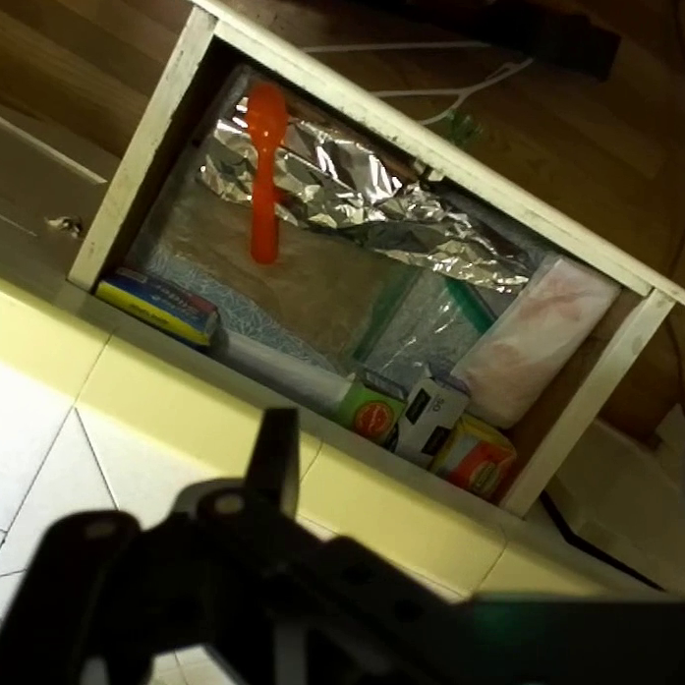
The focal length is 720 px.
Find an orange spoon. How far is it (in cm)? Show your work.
Position in the image: (264, 183)
Endpoints: (267, 84), (267, 263)
Span in the image = 263 − 84 = 179 px
True span ≈ 14.9 cm
Distance = focal length × true span ÷ span in the image = 720 × 14.9 ÷ 179 = 59.9 cm
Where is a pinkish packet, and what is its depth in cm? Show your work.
Position in the image: (539, 334)
Endpoints: (501, 314), (563, 365)
Span in the image = √((563 − 501)² + (365 − 314)²) = 80 px
True span ≈ 7.2 cm
Distance = focal length × true span ÷ span in the image = 720 × 7.2 ÷ 80 = 64.8 cm
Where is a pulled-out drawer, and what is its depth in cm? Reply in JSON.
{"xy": [141, 147], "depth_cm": 53.5}
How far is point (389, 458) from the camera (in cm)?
55.9
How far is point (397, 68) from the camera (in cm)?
120.9
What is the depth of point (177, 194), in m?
0.618
